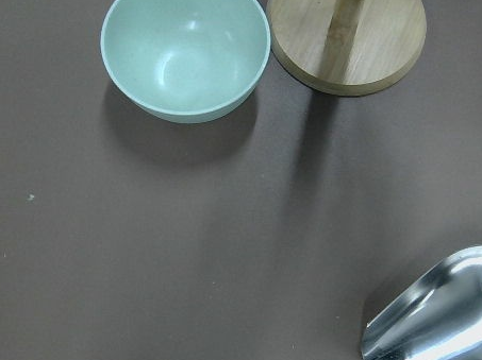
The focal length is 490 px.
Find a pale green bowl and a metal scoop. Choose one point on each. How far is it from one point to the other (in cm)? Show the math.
Pale green bowl: pixel (185, 39), depth ≈ 43.9 cm
Metal scoop: pixel (477, 319), depth ≈ 38.2 cm
Difference in the image plane ≈ 33.7 cm
Depth difference = 43.9 − 38.2 = 5.7 cm
Straight-line distance = √(difference in the image plane² + depth difference²) = √(33.7² + 5.7²) = 34.2 cm
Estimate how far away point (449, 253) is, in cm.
41.8
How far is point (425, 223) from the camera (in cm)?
42.3
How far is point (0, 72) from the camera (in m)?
0.44
